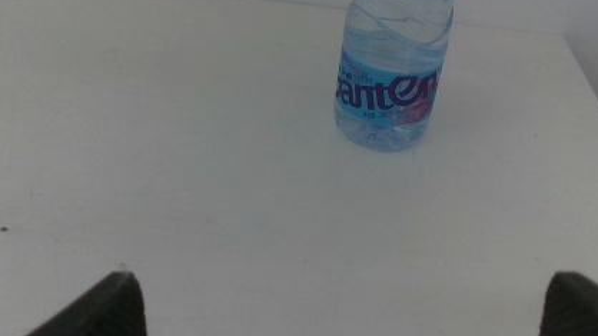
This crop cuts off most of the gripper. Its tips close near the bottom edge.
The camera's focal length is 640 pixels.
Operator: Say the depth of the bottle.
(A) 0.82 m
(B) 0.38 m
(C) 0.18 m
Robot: (B) 0.38 m
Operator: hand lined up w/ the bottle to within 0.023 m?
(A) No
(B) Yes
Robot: (A) No
